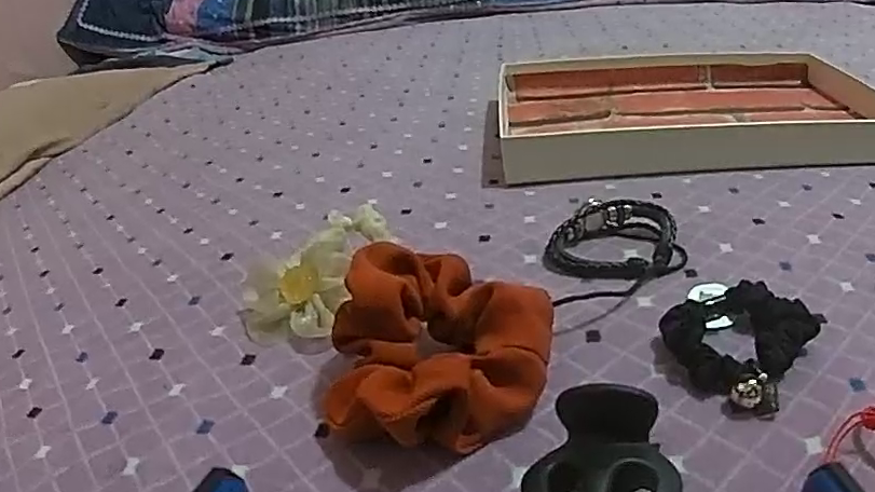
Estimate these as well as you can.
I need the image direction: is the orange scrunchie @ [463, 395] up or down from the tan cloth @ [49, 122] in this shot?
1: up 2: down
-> 2
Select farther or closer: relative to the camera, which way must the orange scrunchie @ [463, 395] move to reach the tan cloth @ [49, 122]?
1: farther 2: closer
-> 1
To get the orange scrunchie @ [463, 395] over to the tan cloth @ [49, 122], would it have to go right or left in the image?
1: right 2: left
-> 2
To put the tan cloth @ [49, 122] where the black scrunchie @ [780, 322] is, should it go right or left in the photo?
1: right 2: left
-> 1
